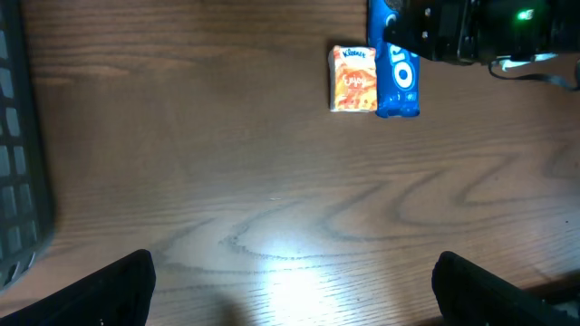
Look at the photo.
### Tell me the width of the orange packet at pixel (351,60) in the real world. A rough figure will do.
6 cm

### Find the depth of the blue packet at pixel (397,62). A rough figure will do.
34 cm

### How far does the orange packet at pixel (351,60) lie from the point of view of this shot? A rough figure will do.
34 cm

